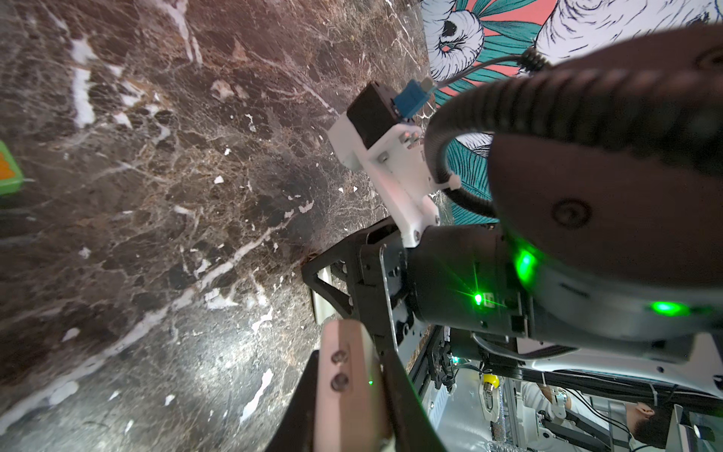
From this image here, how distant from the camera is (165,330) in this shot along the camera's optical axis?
0.132 meters

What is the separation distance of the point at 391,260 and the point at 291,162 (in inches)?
5.13

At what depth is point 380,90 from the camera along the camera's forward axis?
148 millimetres

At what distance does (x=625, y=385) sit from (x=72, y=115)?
0.991 metres

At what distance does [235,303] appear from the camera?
165 millimetres

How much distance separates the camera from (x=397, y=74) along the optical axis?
46.0 cm

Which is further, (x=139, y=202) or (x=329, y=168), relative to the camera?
(x=329, y=168)

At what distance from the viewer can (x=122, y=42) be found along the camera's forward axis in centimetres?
13.0

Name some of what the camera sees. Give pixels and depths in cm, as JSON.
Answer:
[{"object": "remote control", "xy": [348, 394], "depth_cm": 6.5}]

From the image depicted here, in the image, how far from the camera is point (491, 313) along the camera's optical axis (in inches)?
4.88

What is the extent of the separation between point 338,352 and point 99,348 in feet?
0.376

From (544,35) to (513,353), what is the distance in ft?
2.399

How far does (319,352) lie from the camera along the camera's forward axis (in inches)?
3.06

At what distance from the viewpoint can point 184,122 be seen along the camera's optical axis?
5.93 inches

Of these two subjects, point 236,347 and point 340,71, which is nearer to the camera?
point 236,347

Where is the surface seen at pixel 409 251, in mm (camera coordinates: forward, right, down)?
(150, 33, 18)

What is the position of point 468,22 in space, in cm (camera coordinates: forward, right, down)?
(66.7, 30.2, -48.2)

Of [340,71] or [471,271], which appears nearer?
[471,271]
